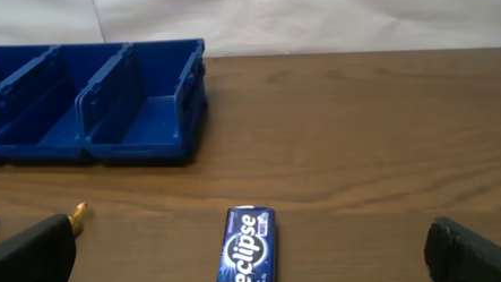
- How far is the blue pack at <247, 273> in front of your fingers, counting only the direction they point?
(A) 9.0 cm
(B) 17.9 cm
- A
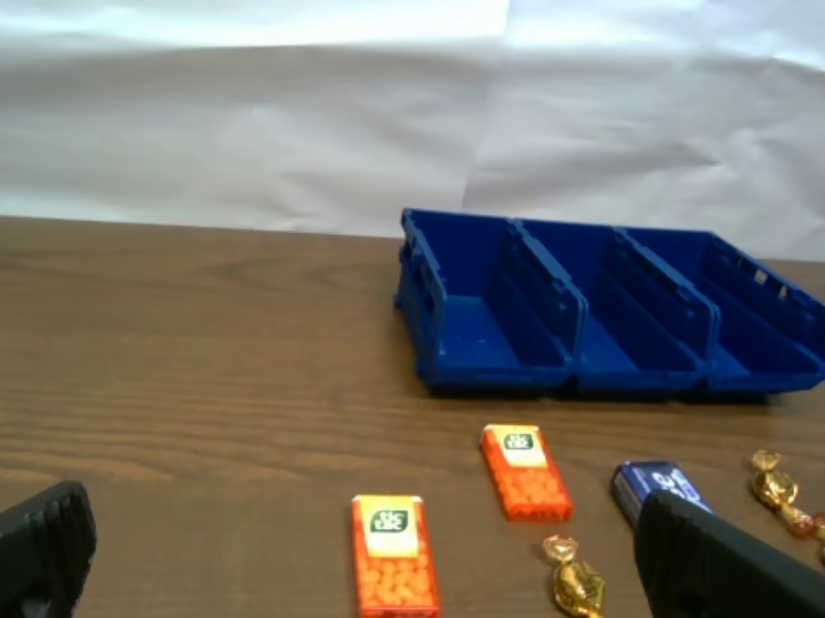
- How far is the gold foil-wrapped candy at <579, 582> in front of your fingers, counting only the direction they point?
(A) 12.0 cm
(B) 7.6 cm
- A
